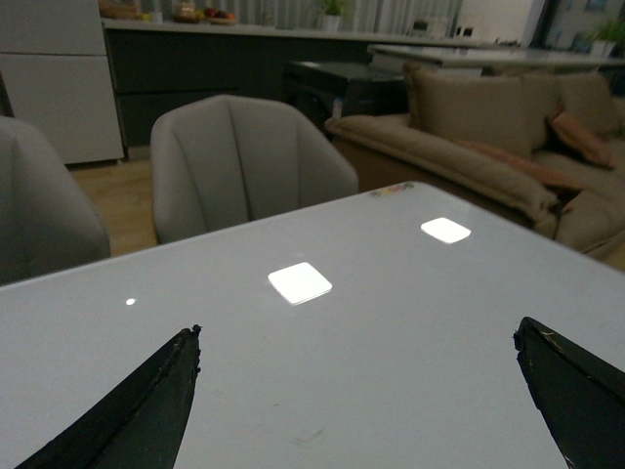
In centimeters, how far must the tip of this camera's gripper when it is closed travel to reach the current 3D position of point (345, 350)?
38.1

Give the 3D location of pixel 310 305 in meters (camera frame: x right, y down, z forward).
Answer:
(-0.004, 0.088, 0.530)

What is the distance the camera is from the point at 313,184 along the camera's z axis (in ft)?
3.062

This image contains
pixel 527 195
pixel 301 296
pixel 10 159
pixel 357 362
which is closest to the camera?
pixel 357 362

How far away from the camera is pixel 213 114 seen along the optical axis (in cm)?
83.4

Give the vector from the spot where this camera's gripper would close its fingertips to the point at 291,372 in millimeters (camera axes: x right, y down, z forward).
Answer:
(-33, 125, 328)

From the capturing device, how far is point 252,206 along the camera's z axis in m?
0.908

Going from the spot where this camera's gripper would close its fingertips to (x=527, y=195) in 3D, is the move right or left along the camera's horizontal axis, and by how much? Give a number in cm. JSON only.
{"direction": "right", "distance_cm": 61.7}

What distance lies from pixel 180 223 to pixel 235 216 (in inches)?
6.52

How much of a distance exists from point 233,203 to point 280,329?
45.7cm

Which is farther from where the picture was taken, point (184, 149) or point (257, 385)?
point (184, 149)

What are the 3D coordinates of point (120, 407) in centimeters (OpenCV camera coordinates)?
(-3.5, 3.1, 7.1)

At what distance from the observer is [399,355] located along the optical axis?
1.524 ft

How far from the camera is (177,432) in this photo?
8.7cm

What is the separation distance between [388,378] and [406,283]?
19.0 cm

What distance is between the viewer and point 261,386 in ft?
1.344

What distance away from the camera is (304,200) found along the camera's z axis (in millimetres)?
950

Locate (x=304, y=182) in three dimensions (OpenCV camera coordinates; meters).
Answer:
(-0.022, -0.140, 0.939)

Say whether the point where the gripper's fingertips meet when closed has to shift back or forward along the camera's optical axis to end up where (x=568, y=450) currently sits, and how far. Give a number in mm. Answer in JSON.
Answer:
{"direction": "back", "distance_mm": 18}

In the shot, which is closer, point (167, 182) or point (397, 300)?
point (397, 300)

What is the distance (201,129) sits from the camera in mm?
816

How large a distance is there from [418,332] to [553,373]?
1.415 ft

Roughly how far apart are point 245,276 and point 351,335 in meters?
0.184

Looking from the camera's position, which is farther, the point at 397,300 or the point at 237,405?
the point at 397,300

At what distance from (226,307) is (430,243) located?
388mm

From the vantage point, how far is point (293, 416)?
0.382 m

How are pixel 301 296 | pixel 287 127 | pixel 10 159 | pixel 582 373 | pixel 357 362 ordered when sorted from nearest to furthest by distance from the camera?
pixel 582 373 < pixel 357 362 < pixel 301 296 < pixel 10 159 < pixel 287 127
